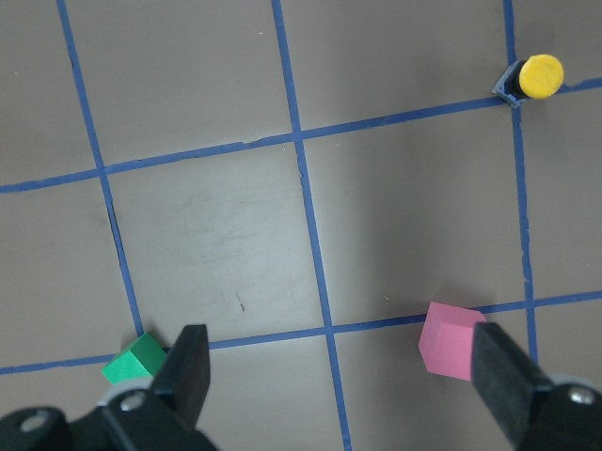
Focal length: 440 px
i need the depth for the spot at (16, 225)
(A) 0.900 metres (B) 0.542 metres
B
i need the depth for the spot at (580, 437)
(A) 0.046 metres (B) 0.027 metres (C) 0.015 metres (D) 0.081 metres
D
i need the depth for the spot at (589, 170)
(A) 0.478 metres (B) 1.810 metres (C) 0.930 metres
A
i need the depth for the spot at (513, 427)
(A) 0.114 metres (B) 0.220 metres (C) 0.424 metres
A
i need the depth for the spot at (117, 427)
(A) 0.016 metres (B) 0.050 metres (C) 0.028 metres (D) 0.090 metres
D
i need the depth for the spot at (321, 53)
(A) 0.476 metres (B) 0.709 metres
A
